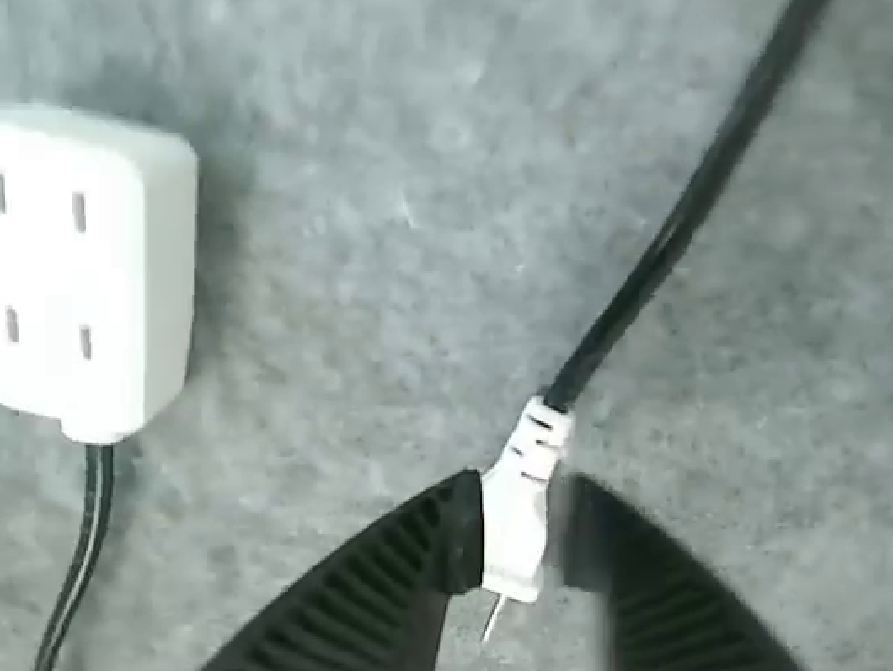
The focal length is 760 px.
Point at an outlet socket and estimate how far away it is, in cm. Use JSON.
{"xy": [86, 273], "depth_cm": 12.3}
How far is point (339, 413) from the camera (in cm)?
15.6
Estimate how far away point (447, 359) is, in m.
0.151
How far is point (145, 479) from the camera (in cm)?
16.3
